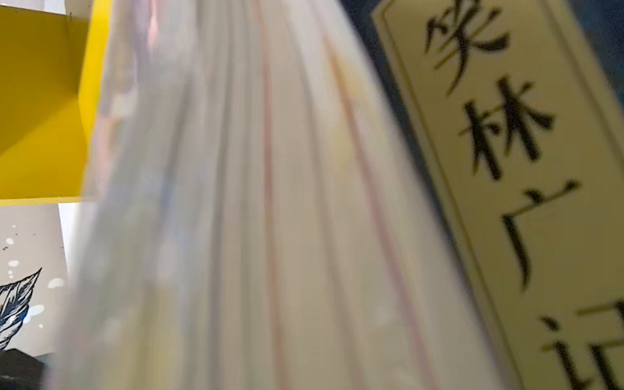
Question: What distance is pixel column 412, row 17 from the camera at in millimetres?
Answer: around 96 millimetres

Question: depth of pixel column 392, row 48
[millimetres]
Answer: around 99 millimetres

Question: How long would a straight line from pixel column 554, row 368 to pixel column 60, row 117 be in millimetres?
Answer: around 433 millimetres

Question: what is distance of pixel column 26, row 246 to the camera
[millimetres]
Answer: around 675 millimetres

Question: Is pixel column 554, row 368 further away from the camera than pixel column 43, row 48? Return a boolean.
Answer: false

